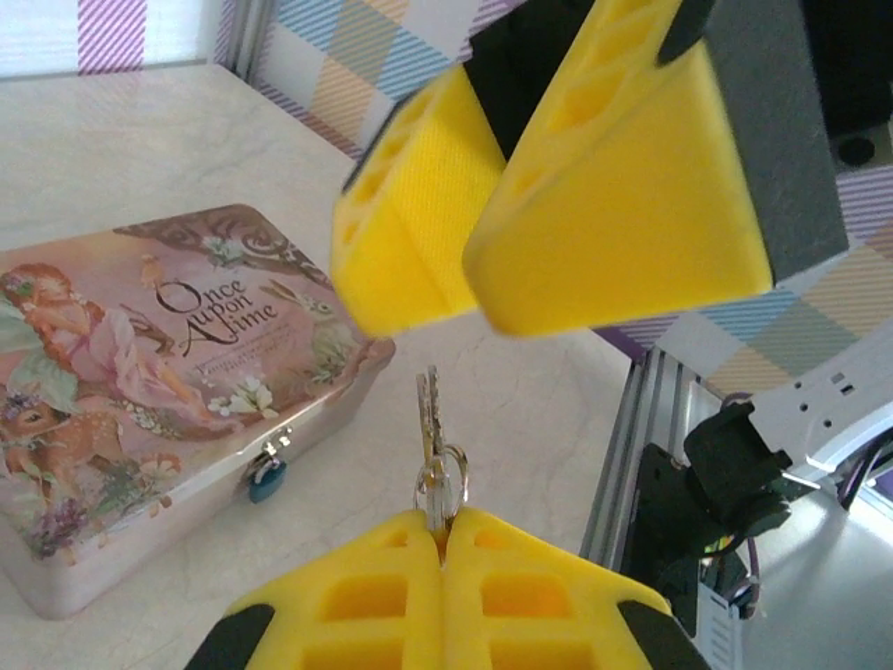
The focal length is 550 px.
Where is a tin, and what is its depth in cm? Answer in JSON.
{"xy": [126, 377], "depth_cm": 28.9}
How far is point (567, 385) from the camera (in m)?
0.610
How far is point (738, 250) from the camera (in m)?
0.066
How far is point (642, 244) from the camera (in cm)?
6.9
